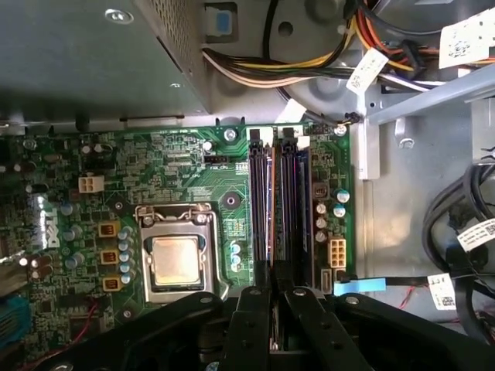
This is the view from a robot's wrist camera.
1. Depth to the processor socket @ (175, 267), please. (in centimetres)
It's about 20.1 cm away.
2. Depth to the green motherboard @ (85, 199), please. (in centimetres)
It's about 20.2 cm away.
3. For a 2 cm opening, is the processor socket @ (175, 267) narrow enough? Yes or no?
No.
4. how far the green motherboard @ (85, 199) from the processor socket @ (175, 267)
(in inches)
About 3.0 in, straight-line.
